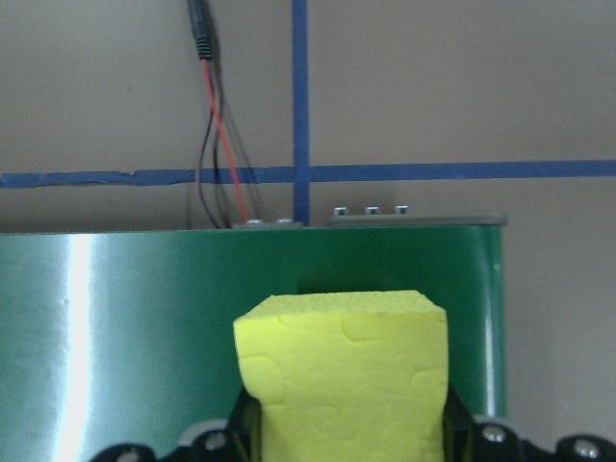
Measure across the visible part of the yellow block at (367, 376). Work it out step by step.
Real size ≈ 5.2 cm
Edge pixels: (242, 376), (447, 376)
Apparent size = 447 − 242 = 205 px
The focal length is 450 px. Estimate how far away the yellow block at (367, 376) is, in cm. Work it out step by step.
Distance = focal length × real size / apparent size = 450 × 5.2 / 205 = 11.4 cm
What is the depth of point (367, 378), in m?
0.111
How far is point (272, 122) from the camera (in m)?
0.286
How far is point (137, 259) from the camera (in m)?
0.207
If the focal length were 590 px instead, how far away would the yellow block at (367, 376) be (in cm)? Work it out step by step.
Distance = focal length × real size / apparent size = 590 × 5.2 / 205 = 15.0 cm
